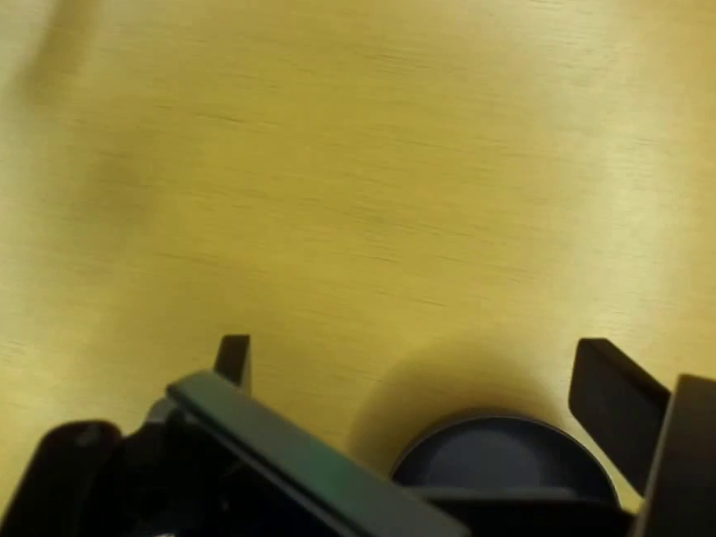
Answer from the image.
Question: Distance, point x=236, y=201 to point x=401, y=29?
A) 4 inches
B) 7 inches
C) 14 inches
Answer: B)

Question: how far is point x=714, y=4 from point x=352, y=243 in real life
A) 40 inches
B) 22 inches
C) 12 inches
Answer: C)

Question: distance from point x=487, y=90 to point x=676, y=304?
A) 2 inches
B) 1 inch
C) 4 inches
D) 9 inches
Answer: D)

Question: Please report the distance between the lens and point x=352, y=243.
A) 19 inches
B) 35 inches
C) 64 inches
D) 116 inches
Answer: A)

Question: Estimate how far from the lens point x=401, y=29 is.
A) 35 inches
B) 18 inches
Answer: B)

